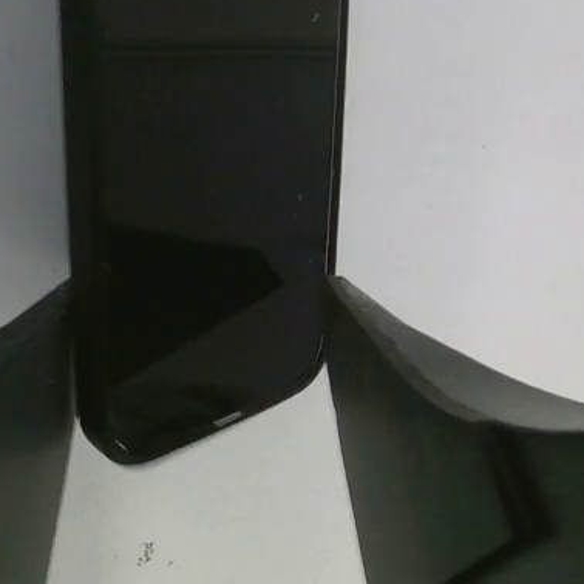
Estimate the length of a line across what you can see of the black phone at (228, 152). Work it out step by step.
Physical size ≈ 6.7 cm
Edge pixels: (67, 152), (337, 152)
Size in the image = 337 − 67 = 270 px
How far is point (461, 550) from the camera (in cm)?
7.2
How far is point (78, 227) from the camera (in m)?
0.13
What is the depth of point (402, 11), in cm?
16.4
